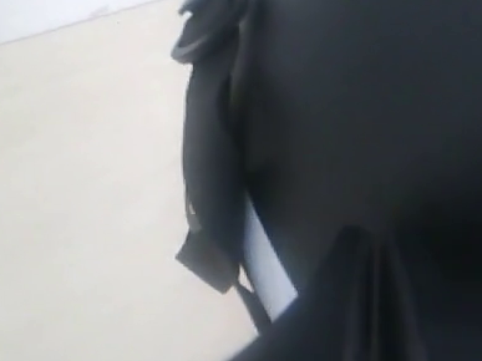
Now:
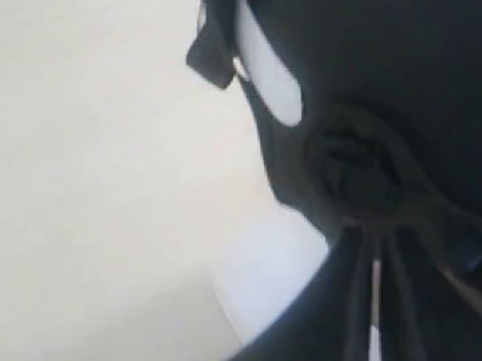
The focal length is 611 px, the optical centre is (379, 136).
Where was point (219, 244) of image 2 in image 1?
[209, 357]
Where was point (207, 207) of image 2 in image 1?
[191, 312]
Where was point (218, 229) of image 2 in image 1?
[206, 338]
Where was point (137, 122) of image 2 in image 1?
[102, 216]
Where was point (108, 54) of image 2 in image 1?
[63, 134]
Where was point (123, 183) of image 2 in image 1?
[93, 295]
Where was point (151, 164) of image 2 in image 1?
[123, 267]
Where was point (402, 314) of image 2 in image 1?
on the gripper
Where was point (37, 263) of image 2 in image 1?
out of view
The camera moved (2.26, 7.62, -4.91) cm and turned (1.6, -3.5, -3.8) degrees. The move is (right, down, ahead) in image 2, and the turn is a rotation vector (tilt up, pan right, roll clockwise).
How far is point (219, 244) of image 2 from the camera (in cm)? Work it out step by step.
Match in image 1: (209, 357)
Lens distortion: small
With the camera's turn undone = (209, 357) rotated by (-1.6, 3.5, 3.8) degrees = (232, 362)
Disparity in y = 362 - 244 = 118 px
Pixels from centre = 362 - 136 = 226 px
Depth = (focal length * move down - pixels from centre * move ahead) / disparity = (611 * 7.62 - 226 * (-4.91)) / 118 = (4655.82 - (-1109.66)) / 118 = 5765.48 / 118 = 48.9 cm
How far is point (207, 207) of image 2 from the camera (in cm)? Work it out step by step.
Match in image 1: (191, 312)
Lens distortion: small
With the camera's turn undone = (191, 312) rotated by (-1.6, 3.5, 3.8) degrees = (218, 316)
Disparity in y = 316 - 207 = 109 px
Pixels from centre = 316 - 136 = 180 px
Depth = (focal length * move down - pixels from centre * move ahead) / disparity = (611 * 7.62 - 180 * (-4.91)) / 109 = (4655.82 - (-883.8)) / 109 = 5539.62 / 109 = 50.8 cm
